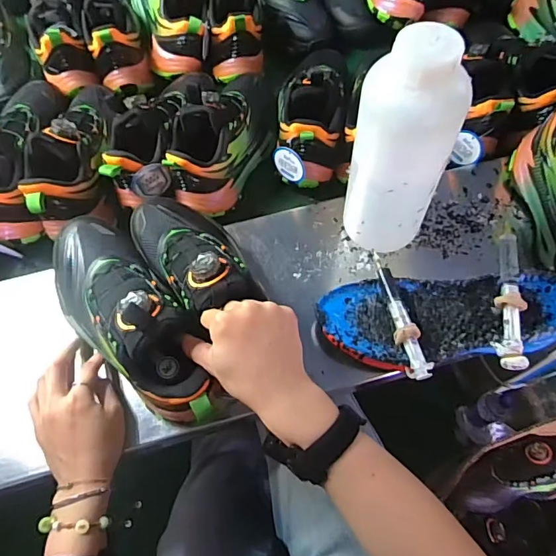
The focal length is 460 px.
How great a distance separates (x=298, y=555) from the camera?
524 mm

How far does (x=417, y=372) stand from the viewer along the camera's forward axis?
17.96 inches

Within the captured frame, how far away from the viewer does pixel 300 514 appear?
1.714 ft

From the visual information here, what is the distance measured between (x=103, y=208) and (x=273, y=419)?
37.6 centimetres

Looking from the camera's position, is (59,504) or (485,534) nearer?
(59,504)

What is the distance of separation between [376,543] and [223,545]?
0.297 metres

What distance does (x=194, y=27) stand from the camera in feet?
2.078

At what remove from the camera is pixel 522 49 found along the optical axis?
2.009 ft

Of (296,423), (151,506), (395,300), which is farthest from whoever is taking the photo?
(151,506)

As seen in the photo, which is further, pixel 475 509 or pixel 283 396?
pixel 475 509

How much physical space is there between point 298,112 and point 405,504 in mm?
444

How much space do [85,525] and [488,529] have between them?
28.27 inches

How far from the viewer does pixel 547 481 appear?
0.806 m

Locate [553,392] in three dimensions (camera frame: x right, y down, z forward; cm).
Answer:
(72.1, 29.9, 120.2)

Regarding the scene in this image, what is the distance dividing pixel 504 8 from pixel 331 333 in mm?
651

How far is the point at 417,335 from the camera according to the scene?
0.468 meters

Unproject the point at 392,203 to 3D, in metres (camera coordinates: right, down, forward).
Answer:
(0.118, -0.076, 0.470)

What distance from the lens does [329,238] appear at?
0.573m

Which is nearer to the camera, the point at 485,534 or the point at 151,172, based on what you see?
the point at 151,172

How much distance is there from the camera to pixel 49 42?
0.630 meters

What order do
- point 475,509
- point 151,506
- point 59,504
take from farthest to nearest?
point 151,506 > point 475,509 > point 59,504

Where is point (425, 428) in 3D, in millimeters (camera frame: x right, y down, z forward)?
(391, 399, 1218)

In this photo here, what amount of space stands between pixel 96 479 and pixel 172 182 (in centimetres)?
34.7
